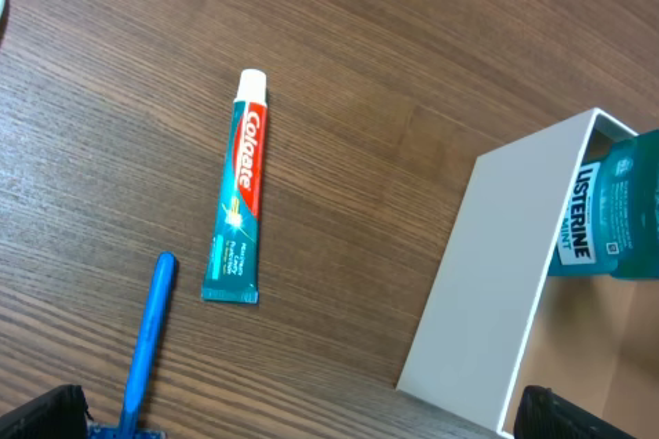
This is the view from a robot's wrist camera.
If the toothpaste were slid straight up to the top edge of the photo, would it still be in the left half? Yes
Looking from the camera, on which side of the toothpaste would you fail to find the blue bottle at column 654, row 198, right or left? Left
